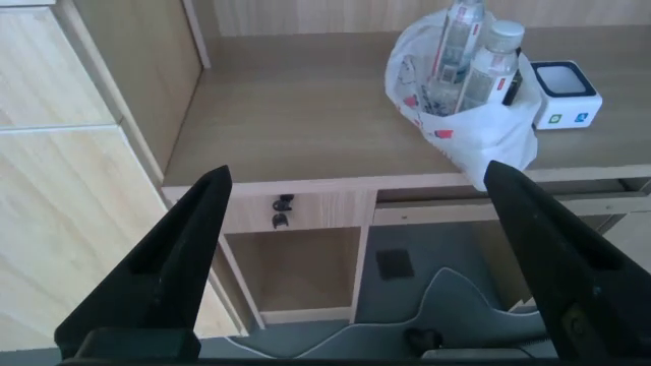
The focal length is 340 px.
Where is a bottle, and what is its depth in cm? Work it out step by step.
Location: (493, 65)
Endpoints: (471, 62), (513, 77)
Apparent span = √((513 − 471)² + (77 − 62)²) = 45 px
Real span ≈ 5.0 cm
Distance = focal length × real span ÷ apparent span = 340 × 5.0 ÷ 45 = 37.8 cm
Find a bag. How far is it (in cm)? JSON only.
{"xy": [484, 133], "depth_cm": 39.2}
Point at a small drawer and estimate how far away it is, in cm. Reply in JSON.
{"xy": [333, 208], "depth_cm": 50.9}
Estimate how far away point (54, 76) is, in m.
0.320
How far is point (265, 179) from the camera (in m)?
0.450
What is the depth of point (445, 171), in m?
0.459
